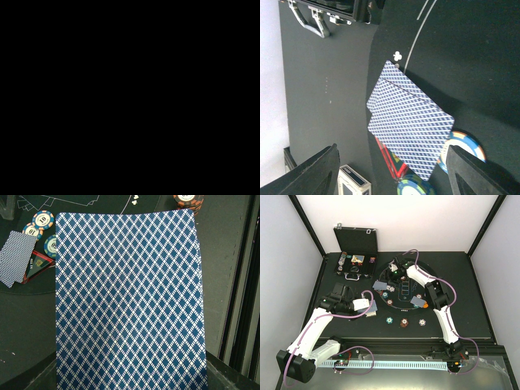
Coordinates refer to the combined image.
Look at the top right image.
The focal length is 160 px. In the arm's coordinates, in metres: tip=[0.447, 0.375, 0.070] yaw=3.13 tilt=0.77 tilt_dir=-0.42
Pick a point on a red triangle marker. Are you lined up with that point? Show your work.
Red triangle marker: at (391, 160)
Going straight down, the gripper lands at: (429, 131)
Gap right in the picture ≈ -0.048 m
Gap up in the picture ≈ -0.050 m
Picture right, in the arm's axes = (cos(yaw), sin(yaw)) = (cos(3.13), sin(3.13)) = (-1.000, 0.012)
Picture up, in the arm's axes = (-sin(yaw), cos(yaw)) = (-0.012, -1.000)
Move = gap right × picture right + gap up × picture up = -0.048 × (-1.000, 0.012) + (-0.050) × (-0.012, -1.000) = (0.049, 0.049) m
Target = tip + move = (0.447, 0.375) + (0.049, 0.049) = (0.496, 0.424) m
Length of the move = √(0.049² + 0.049²) = 0.069 m
Lined up (within 0.02 m)? 0.069 ≥ 0.02, so no
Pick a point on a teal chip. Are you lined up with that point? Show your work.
Teal chip: at (416, 187)
Going straight down, the gripper lands at: (429, 131)
Gap right in the picture ≈ -0.010 m
Gap up in the picture ≈ -0.057 m
Picture right, in the arm's axes = (cos(yaw), sin(yaw)) = (cos(3.13), sin(3.13)) = (-1.000, 0.012)
Picture up, in the arm's axes = (-sin(yaw), cos(yaw)) = (-0.012, -1.000)
Move = gap right × picture right + gap up × picture up = -0.010 × (-1.000, 0.012) + (-0.057) × (-0.012, -1.000) = (0.011, 0.057) m
Target = tip + move = (0.447, 0.375) + (0.011, 0.057) = (0.458, 0.432) m
Length of the move = √(0.011² + 0.057²) = 0.058 m
Lined up (within 0.02 m)? 0.058 ≥ 0.02, so no
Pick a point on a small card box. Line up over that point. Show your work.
Small card box: at (353, 181)
Going straight down, the gripper lands at: (429, 131)
Gap right in the picture ≈ -0.120 m
Gap up in the picture ≈ -0.109 m
Picture right, in the arm's axes = (cos(yaw), sin(yaw)) = (cos(3.13), sin(3.13)) = (-1.000, 0.012)
Picture up, in the arm's axes = (-sin(yaw), cos(yaw)) = (-0.012, -1.000)
Move = gap right × picture right + gap up × picture up = -0.120 × (-1.000, 0.012) + (-0.109) × (-0.012, -1.000) = (0.121, 0.108) m
Target = tip + move = (0.447, 0.375) + (0.121, 0.108) = (0.568, 0.483) m
Length of the move = √(0.121² + 0.108²) = 0.162 m
Lined up before the move (within 0.02 m)? 0.162 ≥ 0.02, so no
